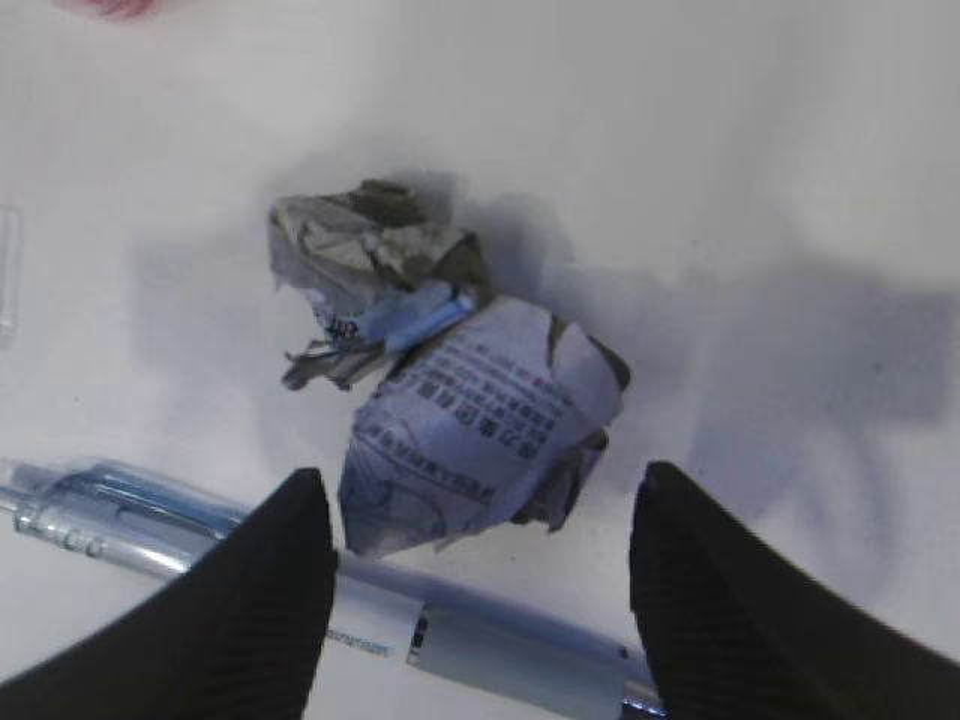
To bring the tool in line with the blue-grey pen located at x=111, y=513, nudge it left.
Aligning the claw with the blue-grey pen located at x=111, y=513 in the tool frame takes 72 millimeters to the left and 20 millimeters down.
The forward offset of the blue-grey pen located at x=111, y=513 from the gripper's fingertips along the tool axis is 21 millimeters.
